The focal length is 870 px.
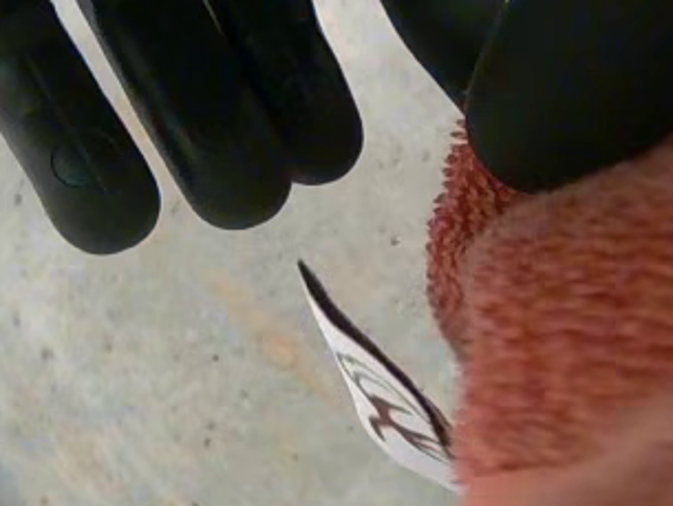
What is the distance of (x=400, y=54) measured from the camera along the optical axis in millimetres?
572

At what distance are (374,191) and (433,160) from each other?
0.04 meters

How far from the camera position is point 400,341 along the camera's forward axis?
0.53 m

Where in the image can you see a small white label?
(378, 396)

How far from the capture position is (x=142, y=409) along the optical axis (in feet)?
1.81

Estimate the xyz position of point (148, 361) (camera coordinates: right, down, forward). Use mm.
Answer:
(-121, 70, 560)

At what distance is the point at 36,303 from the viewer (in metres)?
0.59

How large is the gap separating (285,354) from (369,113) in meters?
0.17

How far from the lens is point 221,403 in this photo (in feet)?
1.78

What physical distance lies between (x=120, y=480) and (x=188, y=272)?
0.14 metres

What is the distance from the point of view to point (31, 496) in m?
0.55

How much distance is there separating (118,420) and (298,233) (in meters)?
0.17

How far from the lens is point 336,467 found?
516 mm

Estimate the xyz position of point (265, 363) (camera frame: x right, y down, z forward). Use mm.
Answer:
(-44, 69, 541)

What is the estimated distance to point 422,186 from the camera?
0.55 m
